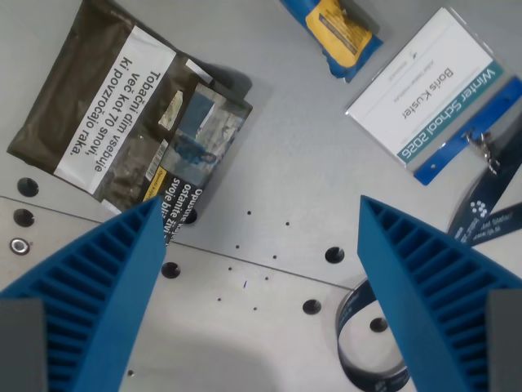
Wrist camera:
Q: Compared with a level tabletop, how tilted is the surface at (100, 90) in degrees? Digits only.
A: 1
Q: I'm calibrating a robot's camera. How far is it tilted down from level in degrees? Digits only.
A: 66
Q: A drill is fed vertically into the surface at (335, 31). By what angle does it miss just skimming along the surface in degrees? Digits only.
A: 83
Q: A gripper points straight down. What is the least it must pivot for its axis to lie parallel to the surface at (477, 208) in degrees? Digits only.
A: 77
